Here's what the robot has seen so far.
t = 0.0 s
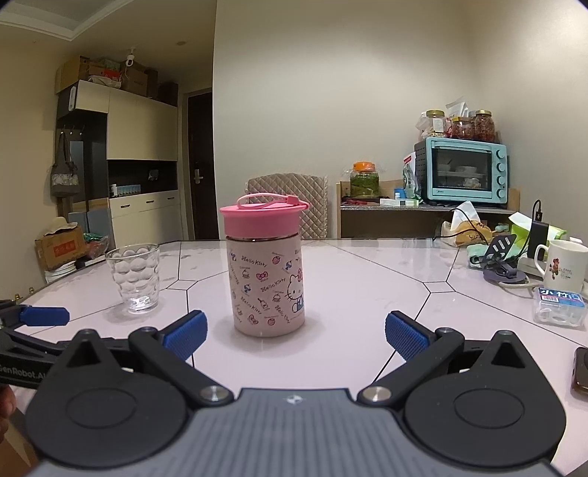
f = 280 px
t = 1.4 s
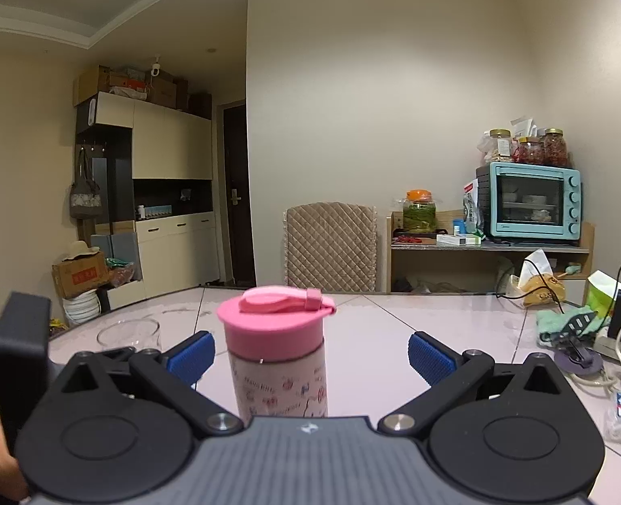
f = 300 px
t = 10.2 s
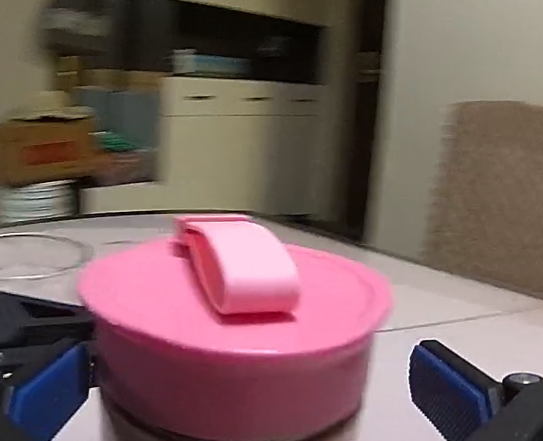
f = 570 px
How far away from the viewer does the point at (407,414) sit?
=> 0.4 m
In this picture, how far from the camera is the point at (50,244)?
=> 0.6 m
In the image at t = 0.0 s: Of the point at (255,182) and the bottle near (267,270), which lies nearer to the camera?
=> the bottle near (267,270)
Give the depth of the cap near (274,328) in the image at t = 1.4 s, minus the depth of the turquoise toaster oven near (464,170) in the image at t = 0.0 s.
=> -0.9 m
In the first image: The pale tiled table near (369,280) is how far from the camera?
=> 0.5 m
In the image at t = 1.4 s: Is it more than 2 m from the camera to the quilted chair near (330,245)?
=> no
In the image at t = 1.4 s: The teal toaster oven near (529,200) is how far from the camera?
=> 1.0 m
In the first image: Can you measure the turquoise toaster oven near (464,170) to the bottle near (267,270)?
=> 1.2 m
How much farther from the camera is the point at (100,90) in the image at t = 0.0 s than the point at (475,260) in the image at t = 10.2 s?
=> 0.5 m
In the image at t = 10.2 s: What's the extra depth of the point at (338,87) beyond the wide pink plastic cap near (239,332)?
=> 3.2 m
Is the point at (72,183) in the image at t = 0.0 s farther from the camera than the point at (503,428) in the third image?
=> yes
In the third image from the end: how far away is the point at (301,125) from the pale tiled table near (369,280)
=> 1.2 m
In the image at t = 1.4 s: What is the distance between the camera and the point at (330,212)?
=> 1.4 m
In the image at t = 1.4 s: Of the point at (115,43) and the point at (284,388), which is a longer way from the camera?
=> the point at (115,43)
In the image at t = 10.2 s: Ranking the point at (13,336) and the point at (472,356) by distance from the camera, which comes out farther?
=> the point at (472,356)
